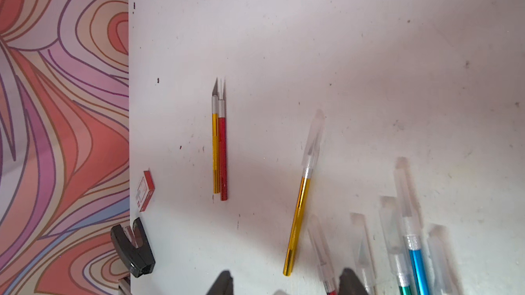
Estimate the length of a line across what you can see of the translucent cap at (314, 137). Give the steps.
Physical size ≈ 5.1 cm
Edge pixels: (307, 169), (321, 110)
Size in the image = √((321 − 307)² + (169 − 110)²) = 61 px
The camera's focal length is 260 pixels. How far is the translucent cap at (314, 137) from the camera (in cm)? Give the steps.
Depth = focal length × physical size ÷ size in the image = 260 × 5.1 ÷ 61 = 21.7 cm
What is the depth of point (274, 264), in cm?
27.1
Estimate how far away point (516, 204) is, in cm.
14.4
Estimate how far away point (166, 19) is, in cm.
44.8
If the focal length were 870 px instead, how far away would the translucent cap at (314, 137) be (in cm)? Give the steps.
Depth = focal length × physical size ÷ size in the image = 870 × 5.1 ÷ 61 = 72.7 cm
